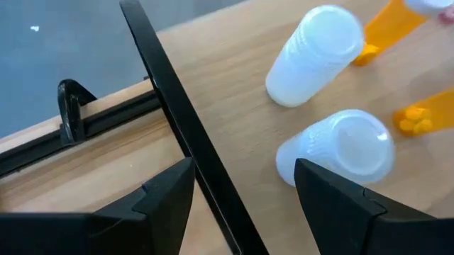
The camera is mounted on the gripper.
What is the camera-relative position of the yellow bottle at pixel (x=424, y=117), in inches, with the axes x right, y down, z forward?
(5.1, -0.3, 5.9)
